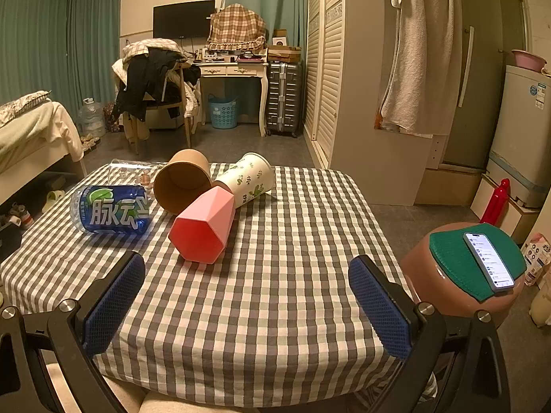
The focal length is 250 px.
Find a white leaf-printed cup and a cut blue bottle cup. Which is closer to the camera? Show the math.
White leaf-printed cup: at (250, 177), depth ~ 36.3 cm
Cut blue bottle cup: at (111, 209), depth ~ 28.3 cm
Comparison: 28.3 < 36.3
Closer: cut blue bottle cup
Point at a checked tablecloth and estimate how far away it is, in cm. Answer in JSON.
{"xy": [268, 294], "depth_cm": 23.6}
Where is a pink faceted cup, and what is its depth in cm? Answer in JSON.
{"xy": [204, 229], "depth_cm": 25.3}
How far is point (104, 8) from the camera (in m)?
2.217
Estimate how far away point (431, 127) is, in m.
1.008
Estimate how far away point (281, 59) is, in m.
2.040
